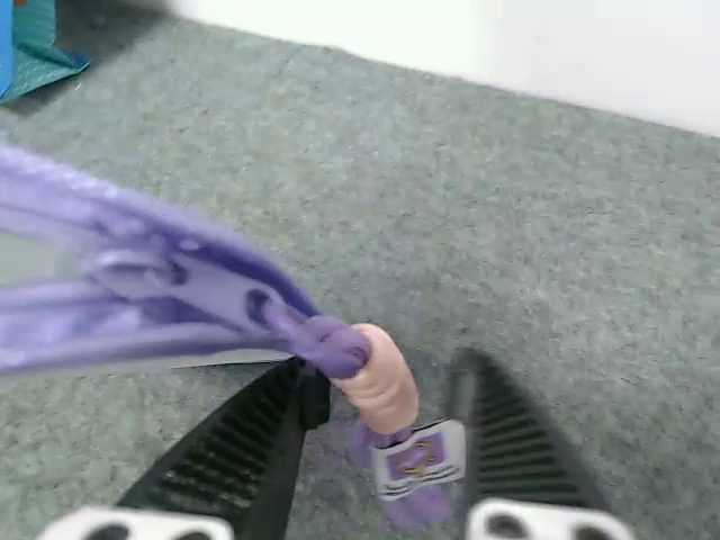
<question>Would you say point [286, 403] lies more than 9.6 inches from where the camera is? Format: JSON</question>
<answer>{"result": false}</answer>
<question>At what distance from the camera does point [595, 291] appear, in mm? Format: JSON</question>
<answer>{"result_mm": 267}</answer>
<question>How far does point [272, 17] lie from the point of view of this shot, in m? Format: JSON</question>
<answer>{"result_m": 0.393}</answer>
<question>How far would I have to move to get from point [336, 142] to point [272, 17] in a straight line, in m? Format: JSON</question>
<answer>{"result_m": 0.130}</answer>
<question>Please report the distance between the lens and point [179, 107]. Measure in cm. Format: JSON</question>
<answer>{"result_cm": 37.8}</answer>
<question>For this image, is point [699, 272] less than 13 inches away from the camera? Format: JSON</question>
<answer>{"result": true}</answer>
